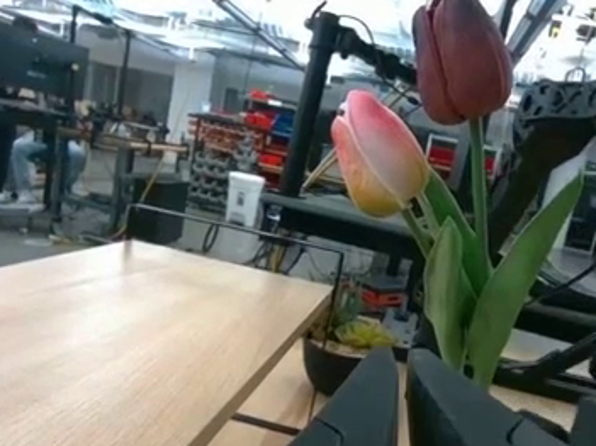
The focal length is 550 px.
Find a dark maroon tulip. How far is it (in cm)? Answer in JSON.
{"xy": [462, 56], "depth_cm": 17.4}
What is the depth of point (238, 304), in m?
0.372
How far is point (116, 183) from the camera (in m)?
3.962
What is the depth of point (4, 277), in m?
0.332
